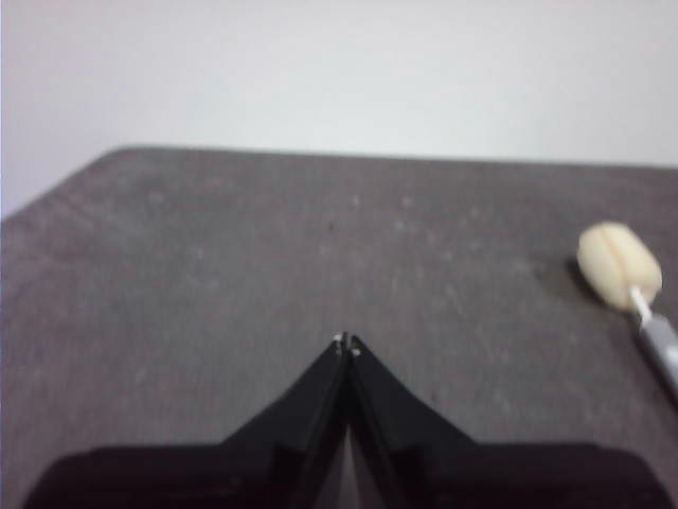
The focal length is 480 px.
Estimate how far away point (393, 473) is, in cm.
7.2
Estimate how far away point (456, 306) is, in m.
0.394
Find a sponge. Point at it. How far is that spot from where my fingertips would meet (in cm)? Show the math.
Where the fingertips would meet: pixel (346, 352), depth ≈ 13.3 cm
Sponge: pixel (616, 260), depth ≈ 39.0 cm
Forward = object depth − fingertip depth = 39.0 − 13.3 = 25.7 cm
Right of the fingertips ≈ 21.7 cm
Down from the fingertips ≈ -2.3 cm
Distance = √(forward² + right² + down²) = √(25.7² + 21.7² + (-2.3)²) = 33.7 cm
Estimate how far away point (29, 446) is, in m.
0.257
